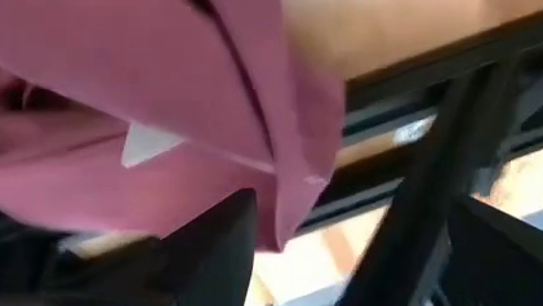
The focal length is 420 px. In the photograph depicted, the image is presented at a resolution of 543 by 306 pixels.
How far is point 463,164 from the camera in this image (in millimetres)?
141

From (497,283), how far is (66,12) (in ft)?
0.418

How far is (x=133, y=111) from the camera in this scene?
133mm

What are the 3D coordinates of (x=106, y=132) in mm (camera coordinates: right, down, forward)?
(-57, -7, 152)

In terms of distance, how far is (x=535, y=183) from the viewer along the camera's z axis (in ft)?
0.858

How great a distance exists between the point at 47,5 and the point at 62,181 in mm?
67

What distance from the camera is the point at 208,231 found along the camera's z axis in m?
0.081

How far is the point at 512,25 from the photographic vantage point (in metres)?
0.157

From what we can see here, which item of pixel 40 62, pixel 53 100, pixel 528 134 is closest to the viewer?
pixel 40 62

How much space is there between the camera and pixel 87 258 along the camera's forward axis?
9.05 inches

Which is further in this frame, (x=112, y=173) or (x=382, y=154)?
(x=382, y=154)

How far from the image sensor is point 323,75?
0.521ft

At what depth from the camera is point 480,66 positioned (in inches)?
6.27

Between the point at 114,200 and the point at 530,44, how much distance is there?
0.176 meters

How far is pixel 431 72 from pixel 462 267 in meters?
0.092

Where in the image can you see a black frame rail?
[419,225]

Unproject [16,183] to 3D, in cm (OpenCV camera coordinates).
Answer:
(-8.8, 1.1, 15.6)

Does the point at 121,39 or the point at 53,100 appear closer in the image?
the point at 121,39
